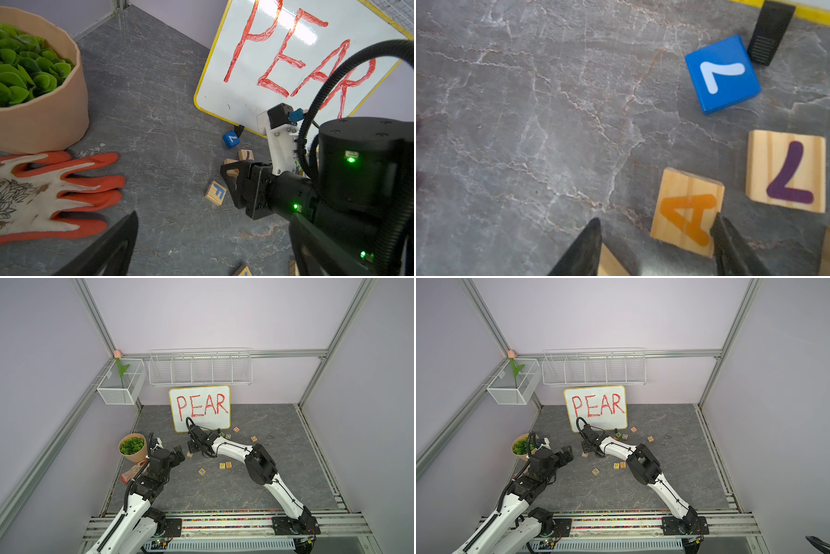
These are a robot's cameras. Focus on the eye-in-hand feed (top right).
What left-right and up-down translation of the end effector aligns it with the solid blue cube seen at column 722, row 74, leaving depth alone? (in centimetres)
3.2 cm to the right, 5.4 cm up
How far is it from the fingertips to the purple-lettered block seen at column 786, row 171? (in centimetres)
6.2 cm
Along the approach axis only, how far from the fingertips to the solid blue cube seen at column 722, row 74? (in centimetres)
4.0 cm
